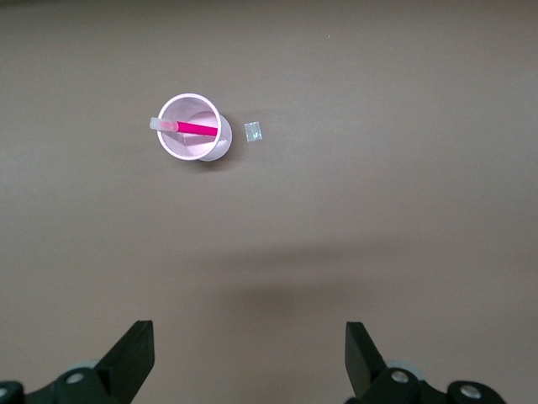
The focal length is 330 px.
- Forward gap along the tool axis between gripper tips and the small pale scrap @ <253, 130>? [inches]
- approximately 14.9 inches
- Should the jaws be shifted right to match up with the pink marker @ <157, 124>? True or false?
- false
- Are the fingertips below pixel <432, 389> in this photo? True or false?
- false
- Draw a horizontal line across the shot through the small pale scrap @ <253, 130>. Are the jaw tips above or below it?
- below
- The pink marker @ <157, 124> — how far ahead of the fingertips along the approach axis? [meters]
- approximately 0.283 meters
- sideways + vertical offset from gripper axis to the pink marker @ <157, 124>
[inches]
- left 5.6 inches, up 5.8 inches
